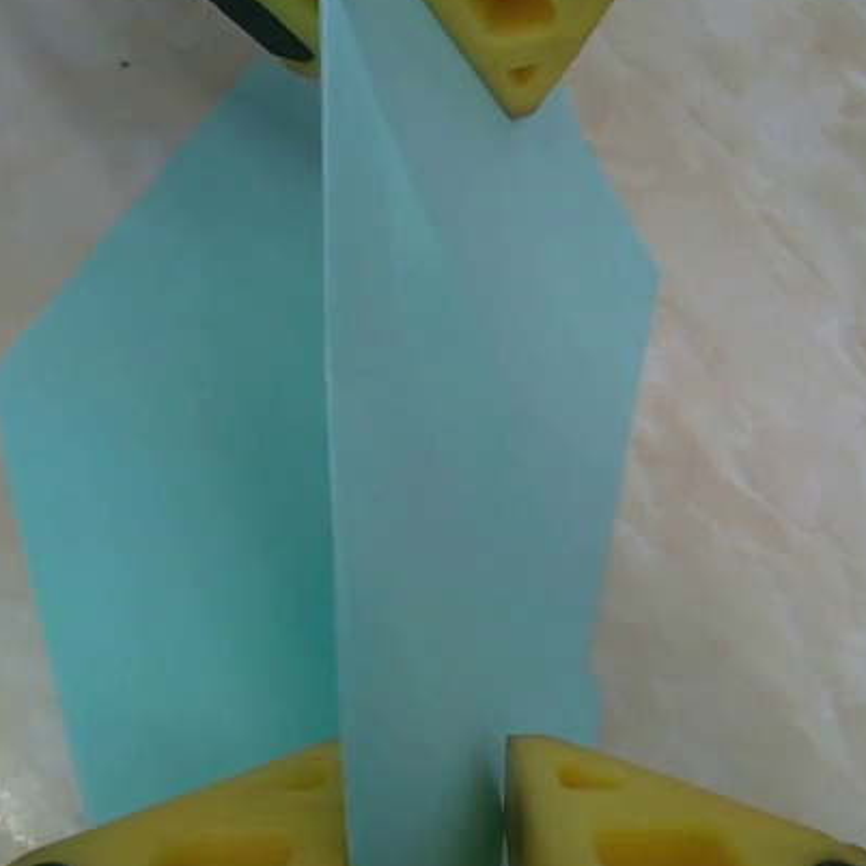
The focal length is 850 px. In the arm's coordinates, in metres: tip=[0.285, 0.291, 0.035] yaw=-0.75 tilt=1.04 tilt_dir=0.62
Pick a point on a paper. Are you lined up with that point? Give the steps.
Paper: at (162, 412)
Spot straight below the gripper: (447, 779)
Gap right in the image: about -0.038 m
Gap up in the image: about 0.057 m
Image right, in the arm's axes = (cos(yaw), sin(yaw)) = (cos(-0.75), sin(-0.75)) = (0.732, -0.682)
Image up, in the arm's axes = (-sin(yaw), cos(yaw)) = (0.682, 0.732)
Move = gap right * image right + gap up * image up = -0.038 * (0.732, -0.682) + 0.057 * (0.682, 0.732) = (0.011, 0.068) m
Target = tip + move = (0.285, 0.291) + (0.011, 0.068) = (0.296, 0.359) m
Distance to move = sqrt(0.011^2 + 0.068^2) = 0.069 m
Lined up (within 0.02 m)? 0.069 >= 0.02, so no
